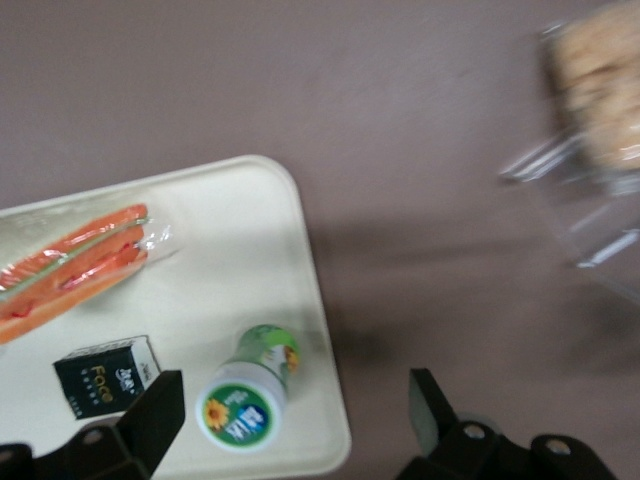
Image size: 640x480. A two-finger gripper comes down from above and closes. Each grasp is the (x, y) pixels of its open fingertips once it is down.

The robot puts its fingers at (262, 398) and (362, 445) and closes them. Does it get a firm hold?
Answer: No

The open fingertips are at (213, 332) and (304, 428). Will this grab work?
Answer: Yes

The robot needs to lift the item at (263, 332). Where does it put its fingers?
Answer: [[201, 364], [299, 413]]

